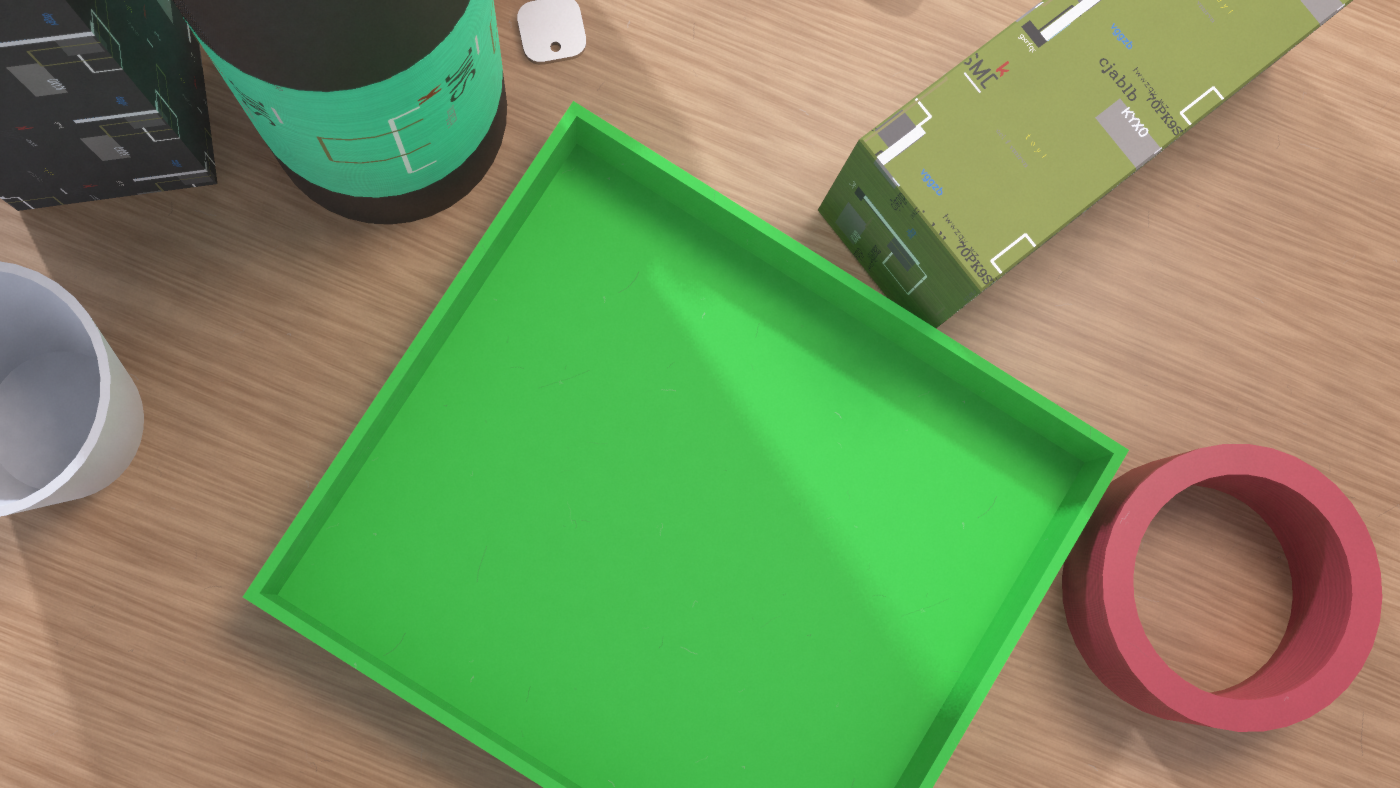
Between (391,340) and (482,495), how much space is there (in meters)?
0.066

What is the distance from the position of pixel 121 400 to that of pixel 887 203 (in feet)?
0.836

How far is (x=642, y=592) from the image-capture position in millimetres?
595

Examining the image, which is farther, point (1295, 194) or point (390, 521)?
point (1295, 194)

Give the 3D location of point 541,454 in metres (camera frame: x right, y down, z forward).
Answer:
(-0.057, 0.022, 0.599)

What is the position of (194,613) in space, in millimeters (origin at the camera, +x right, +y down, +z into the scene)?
(-177, 77, 586)

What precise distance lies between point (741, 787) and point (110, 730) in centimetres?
22.0

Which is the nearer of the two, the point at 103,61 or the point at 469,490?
the point at 103,61

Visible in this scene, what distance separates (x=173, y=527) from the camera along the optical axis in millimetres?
589

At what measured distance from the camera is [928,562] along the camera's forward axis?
604mm

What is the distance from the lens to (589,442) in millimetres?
601

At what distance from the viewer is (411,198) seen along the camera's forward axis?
58.0cm

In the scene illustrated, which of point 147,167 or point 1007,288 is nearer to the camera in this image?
point 147,167

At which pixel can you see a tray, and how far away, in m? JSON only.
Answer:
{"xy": [684, 501], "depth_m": 0.600}

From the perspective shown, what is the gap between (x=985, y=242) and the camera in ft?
1.729

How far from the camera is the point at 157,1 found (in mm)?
545

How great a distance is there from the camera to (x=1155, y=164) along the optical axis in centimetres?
63.3

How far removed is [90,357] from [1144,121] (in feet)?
1.213
